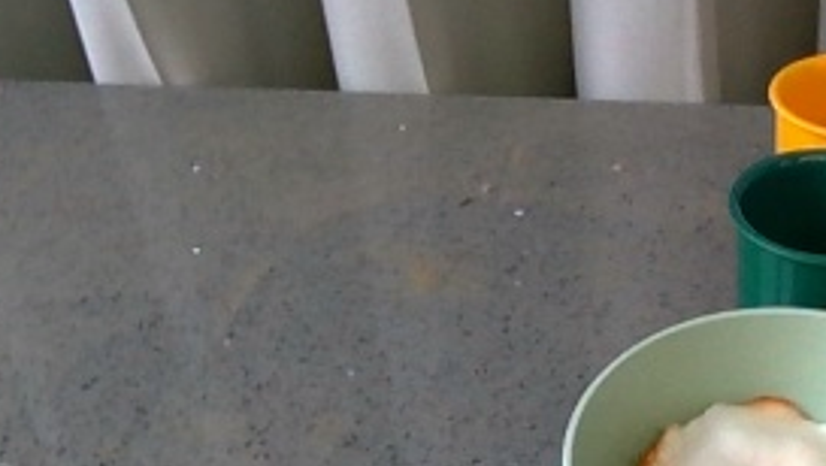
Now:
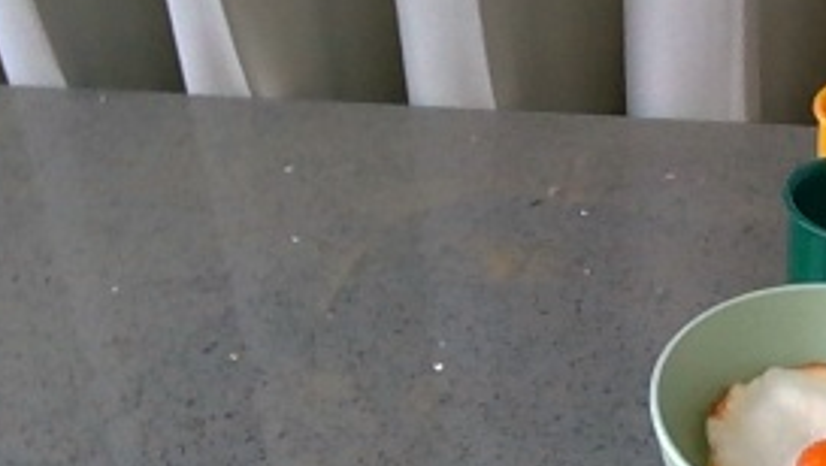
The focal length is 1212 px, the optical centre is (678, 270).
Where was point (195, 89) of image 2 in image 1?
[100, 76]
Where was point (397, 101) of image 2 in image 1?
[323, 85]
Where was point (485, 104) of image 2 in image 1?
[417, 88]
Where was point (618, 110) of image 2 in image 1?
[565, 90]
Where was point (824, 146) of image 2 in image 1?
[781, 139]
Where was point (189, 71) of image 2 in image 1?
[93, 55]
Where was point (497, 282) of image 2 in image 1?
[417, 298]
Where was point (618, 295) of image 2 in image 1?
[552, 310]
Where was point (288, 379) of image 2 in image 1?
[174, 420]
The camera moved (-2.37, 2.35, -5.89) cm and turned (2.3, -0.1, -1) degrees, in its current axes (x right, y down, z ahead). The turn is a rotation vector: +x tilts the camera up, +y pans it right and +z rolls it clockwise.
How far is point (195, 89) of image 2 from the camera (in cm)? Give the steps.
Match in image 1: (100, 76)
Lens distortion: small
Corrected for the turn = (100, 76) rotated by (-2.3, 0.1, 1) degrees = (109, 116)
Disparity in x = 109 - 195 = -86 px
Pixels from centre = 109 - 678 = -569 px
Depth = (focal length * move right - pixels from centre * move ahead) / disparity = (1212 * (-2.37) - (-569) * (-5.89)) / (-86) = (-2872.44 - 3351.41) / (-86) = -6223.85 / (-86) = 72.4 cm
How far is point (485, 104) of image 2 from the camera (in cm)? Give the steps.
Match in image 1: (417, 88)
Lens distortion: small
Corrected for the turn = (417, 88) rotated by (-2.3, 0.1, 1) degrees = (423, 133)
Disparity in x = 423 - 485 = -62 px
Pixels from centre = 423 - 678 = -255 px
Depth = (focal length * move right - pixels from centre * move ahead) / disparity = (1212 * (-2.37) - (-255) * (-5.89)) / (-62) = (-2872.44 - 1501.95) / (-62) = -4374.39 / (-62) = 70.6 cm
